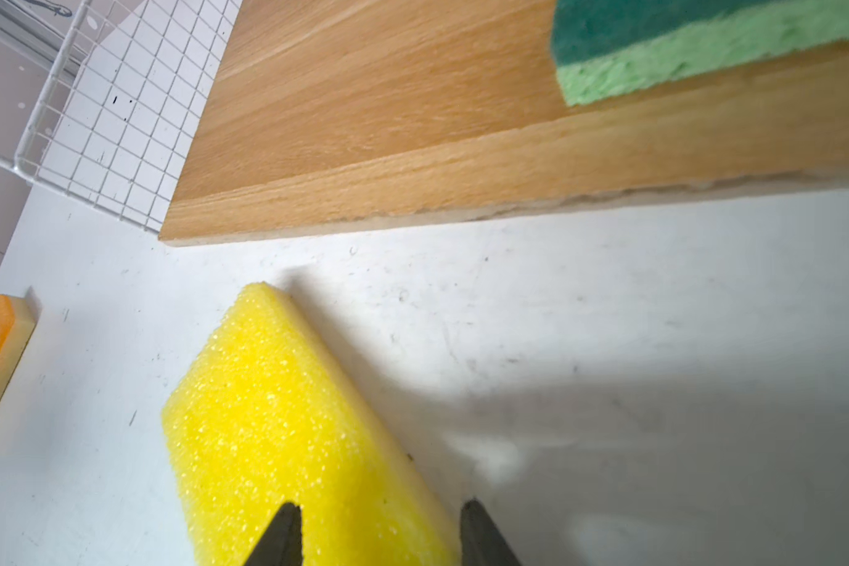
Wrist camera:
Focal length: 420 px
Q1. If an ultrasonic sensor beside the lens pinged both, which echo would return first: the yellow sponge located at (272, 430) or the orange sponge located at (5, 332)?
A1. the yellow sponge

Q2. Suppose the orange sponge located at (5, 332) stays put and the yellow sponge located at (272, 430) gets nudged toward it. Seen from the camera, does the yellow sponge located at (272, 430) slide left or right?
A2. left

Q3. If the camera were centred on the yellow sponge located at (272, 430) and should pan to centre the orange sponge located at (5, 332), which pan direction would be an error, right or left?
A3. right

